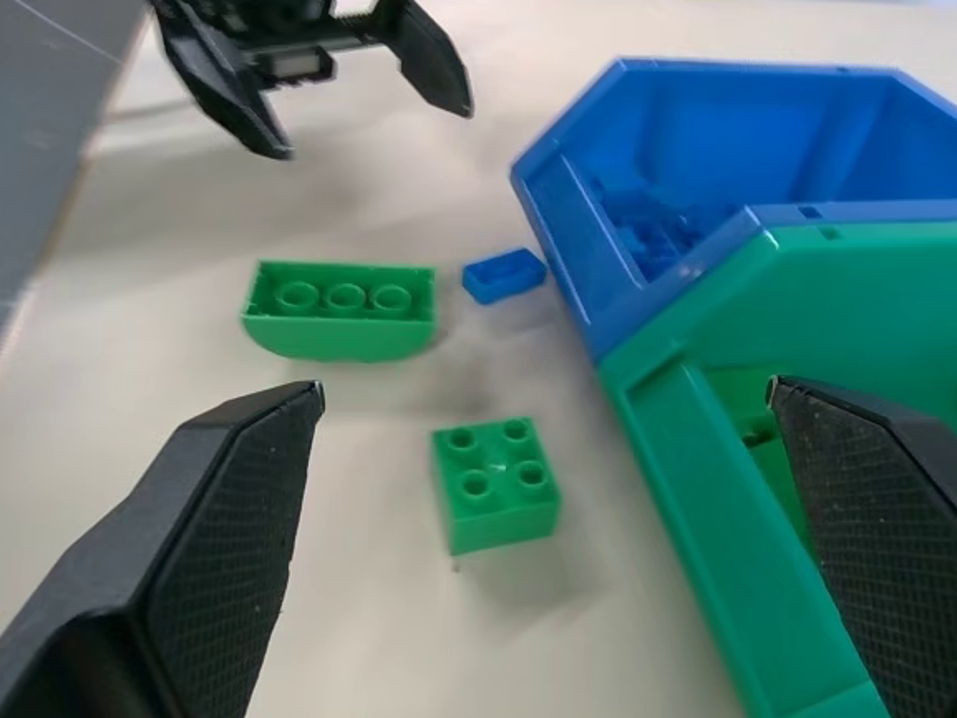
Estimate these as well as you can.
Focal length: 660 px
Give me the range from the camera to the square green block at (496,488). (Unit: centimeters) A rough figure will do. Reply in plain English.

The depth of the square green block at (496,488) is 18cm.

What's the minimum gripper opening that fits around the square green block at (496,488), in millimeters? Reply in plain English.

Measured across, the square green block at (496,488) comes to 31mm.

